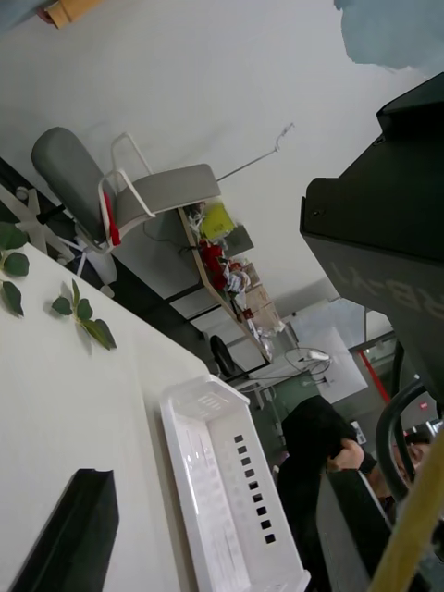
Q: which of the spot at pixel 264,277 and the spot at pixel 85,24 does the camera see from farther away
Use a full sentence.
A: When the spot at pixel 264,277 and the spot at pixel 85,24 are compared by camera distance, the farther is the spot at pixel 264,277.
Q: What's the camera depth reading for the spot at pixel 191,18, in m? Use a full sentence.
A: The range from the camera to the spot at pixel 191,18 is 1.65 meters.
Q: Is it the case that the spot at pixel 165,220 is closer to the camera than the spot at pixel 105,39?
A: Nope.
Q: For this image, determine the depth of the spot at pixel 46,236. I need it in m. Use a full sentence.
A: Looking through the camera, the spot at pixel 46,236 is about 1.79 meters away.
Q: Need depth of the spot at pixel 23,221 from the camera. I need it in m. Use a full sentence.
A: The estimated depth of the spot at pixel 23,221 from the camera is 1.67 meters.
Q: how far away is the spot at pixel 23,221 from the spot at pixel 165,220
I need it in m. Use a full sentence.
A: The distance separating the spot at pixel 165,220 and the spot at pixel 23,221 is roughly 1.09 meters.
